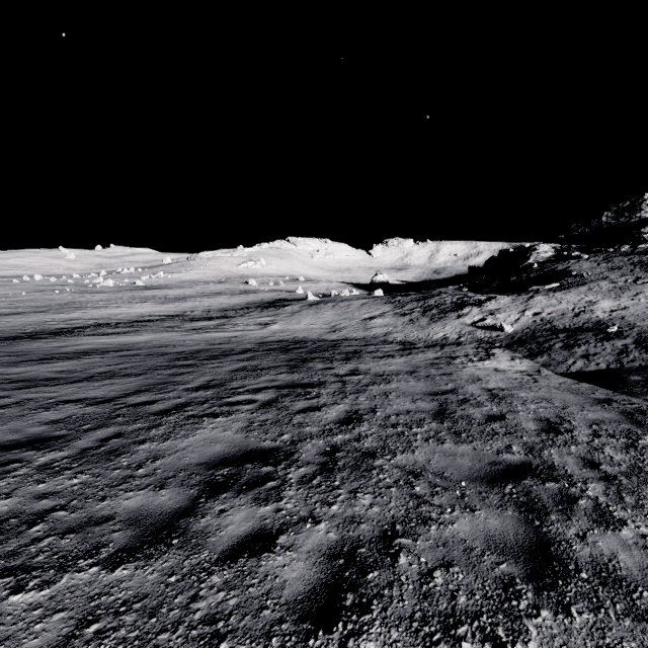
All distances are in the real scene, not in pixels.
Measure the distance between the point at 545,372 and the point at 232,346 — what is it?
46.4ft

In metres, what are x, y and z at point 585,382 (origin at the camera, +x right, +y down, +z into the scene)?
(9.05, 2.01, 11.20)

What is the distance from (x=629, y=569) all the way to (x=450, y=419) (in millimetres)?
3909

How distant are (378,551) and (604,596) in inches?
78.2

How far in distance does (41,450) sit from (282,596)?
5.26 metres

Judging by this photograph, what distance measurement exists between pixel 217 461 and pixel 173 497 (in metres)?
0.97

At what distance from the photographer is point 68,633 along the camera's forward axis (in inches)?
101

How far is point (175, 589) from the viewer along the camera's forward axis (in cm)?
295

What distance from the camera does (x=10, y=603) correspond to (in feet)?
9.19

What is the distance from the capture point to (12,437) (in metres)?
6.07

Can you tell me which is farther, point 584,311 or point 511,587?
point 584,311

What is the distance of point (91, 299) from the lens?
44.0 m

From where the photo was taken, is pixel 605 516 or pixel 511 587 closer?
pixel 511 587

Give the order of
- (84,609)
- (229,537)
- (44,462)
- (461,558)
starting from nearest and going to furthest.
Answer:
1. (84,609)
2. (461,558)
3. (229,537)
4. (44,462)

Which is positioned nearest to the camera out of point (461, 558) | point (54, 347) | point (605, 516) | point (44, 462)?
point (461, 558)

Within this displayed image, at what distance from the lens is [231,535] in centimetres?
363

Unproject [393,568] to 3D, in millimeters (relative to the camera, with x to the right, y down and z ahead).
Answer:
(679, 2392, 3170)

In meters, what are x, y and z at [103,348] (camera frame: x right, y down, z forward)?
(-11.04, 1.24, 16.25)

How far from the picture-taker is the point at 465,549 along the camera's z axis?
3.41m

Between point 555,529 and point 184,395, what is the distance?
8.04 metres

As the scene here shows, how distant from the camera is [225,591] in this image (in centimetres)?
292

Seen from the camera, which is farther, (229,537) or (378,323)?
(378,323)

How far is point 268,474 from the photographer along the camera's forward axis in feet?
16.0
